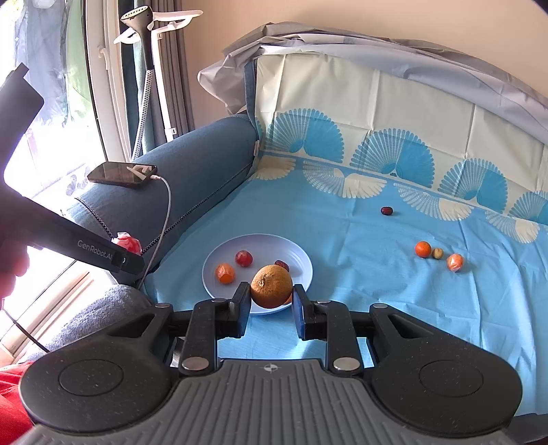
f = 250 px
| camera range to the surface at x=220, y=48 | 89.4cm |
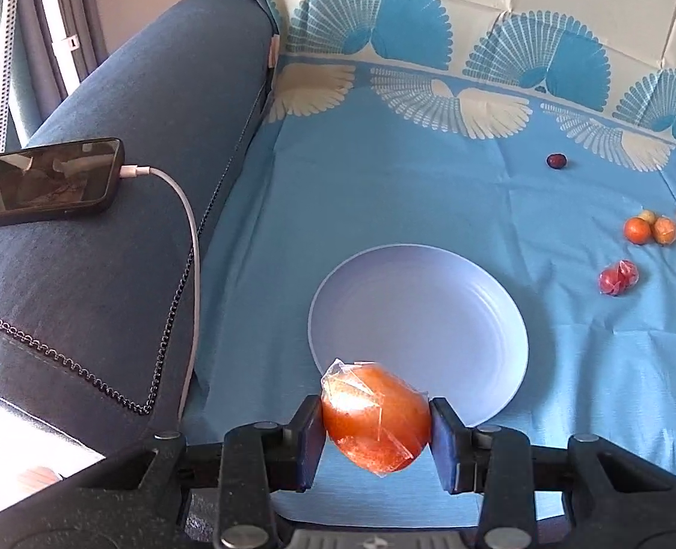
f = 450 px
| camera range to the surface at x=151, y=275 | 31.9cm |
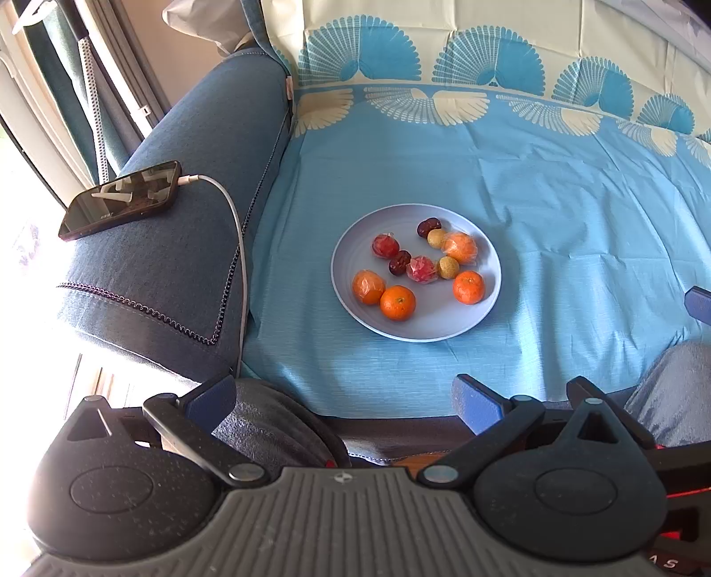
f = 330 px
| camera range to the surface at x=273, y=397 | 31.3cm |
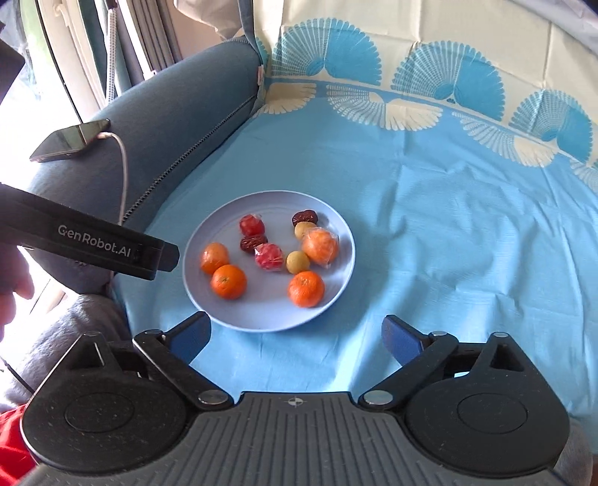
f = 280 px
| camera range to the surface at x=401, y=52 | 46.8cm |
